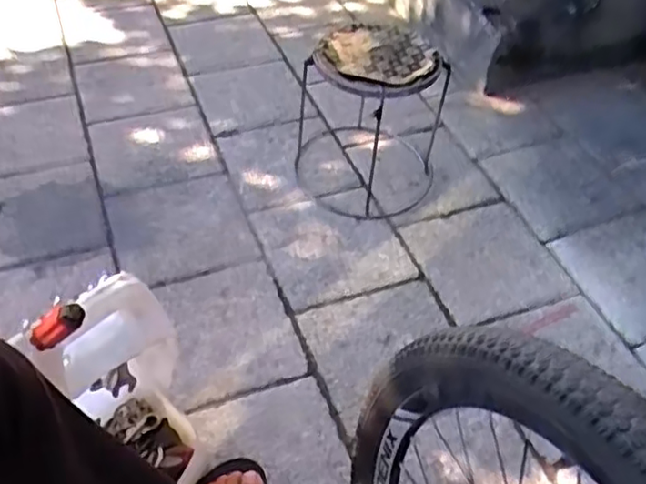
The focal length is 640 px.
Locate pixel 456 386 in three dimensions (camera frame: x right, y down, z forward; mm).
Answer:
(107, 116, 514)

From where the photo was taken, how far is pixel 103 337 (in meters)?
0.66

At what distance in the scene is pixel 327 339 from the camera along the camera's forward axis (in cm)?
102.9

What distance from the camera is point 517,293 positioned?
3.606 ft

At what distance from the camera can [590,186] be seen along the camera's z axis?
4.166ft

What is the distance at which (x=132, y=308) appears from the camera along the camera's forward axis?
25.62 inches

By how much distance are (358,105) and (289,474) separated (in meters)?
0.81

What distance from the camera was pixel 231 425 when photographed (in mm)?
929

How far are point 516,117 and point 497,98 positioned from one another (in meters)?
0.07

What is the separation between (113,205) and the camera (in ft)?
3.90

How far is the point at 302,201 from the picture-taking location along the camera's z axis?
1.24m

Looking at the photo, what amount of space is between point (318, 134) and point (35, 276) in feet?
2.06

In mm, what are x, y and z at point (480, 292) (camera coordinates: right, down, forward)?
(271, 87, 1096)

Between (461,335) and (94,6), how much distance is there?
5.018ft

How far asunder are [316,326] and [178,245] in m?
0.29

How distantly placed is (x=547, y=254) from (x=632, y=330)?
194mm

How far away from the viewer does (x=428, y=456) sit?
0.90 m

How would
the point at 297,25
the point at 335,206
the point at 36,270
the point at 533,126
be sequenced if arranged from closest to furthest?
the point at 36,270 → the point at 335,206 → the point at 533,126 → the point at 297,25

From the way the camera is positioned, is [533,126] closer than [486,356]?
No

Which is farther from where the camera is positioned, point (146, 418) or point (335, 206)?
point (335, 206)

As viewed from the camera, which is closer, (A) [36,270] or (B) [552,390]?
(B) [552,390]

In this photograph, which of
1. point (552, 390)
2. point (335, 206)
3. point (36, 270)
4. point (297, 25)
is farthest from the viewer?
point (297, 25)

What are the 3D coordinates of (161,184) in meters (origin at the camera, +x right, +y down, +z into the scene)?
(-0.314, -0.112, 1.241)
